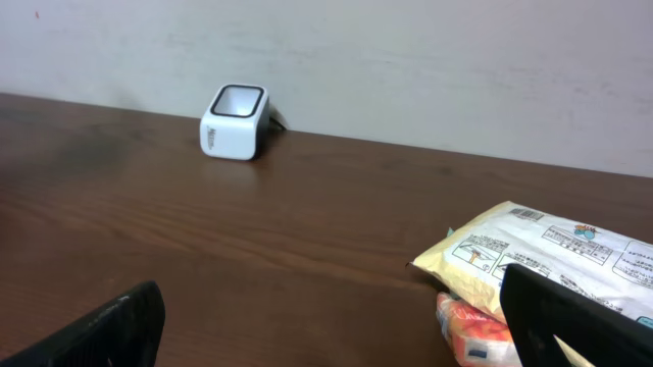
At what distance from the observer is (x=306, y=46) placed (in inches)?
21.79

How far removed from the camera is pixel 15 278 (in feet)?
0.970

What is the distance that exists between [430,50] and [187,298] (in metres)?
0.485

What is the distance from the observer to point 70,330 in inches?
2.56

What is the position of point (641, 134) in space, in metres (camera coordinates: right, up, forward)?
(0.516, 0.078, 0.533)

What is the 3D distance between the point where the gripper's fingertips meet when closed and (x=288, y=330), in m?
0.197

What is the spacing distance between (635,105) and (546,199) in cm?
22.5

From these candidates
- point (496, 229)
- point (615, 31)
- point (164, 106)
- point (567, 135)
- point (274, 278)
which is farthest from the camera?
point (164, 106)

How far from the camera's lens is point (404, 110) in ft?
1.891

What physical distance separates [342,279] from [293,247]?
0.217 ft

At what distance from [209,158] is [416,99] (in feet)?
1.163

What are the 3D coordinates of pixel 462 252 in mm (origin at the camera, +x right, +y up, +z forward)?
(111, -56, 262)

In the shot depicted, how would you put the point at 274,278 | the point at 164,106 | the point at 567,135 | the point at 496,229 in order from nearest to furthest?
the point at 496,229, the point at 274,278, the point at 567,135, the point at 164,106

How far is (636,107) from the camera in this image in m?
0.517

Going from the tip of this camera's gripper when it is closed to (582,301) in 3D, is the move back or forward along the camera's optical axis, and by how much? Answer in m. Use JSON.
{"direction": "back", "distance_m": 0.025}

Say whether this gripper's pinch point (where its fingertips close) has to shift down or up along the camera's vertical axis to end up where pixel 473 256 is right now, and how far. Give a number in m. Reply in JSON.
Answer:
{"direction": "down", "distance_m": 0.023}

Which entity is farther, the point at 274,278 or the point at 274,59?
the point at 274,59

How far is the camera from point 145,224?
36.9 centimetres

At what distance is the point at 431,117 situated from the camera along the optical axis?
57.5cm

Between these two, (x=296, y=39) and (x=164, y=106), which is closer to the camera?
(x=296, y=39)

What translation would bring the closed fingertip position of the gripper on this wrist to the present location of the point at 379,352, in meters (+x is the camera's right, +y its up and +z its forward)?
(0.044, -0.099, 0.164)

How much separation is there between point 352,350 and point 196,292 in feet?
0.478

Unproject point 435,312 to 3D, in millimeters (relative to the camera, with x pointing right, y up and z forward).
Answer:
(100, -117, 295)

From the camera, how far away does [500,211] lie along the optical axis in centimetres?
30.7

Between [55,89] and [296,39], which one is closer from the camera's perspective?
[296,39]

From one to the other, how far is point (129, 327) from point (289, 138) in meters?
0.536

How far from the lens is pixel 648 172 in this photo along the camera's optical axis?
22.00 inches
